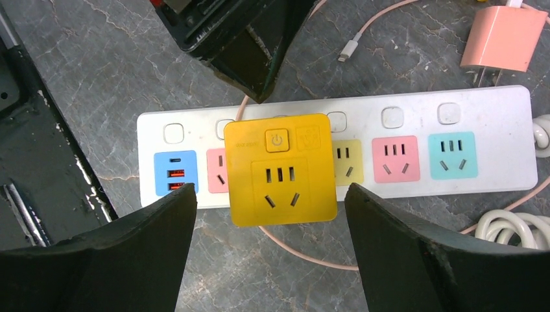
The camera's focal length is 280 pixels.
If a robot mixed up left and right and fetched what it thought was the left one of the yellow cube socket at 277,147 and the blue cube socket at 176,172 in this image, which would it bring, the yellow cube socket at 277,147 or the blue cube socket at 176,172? The yellow cube socket.
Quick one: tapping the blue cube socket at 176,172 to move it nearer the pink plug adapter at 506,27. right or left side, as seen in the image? Left.
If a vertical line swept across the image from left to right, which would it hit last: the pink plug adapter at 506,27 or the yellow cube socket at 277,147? The pink plug adapter.
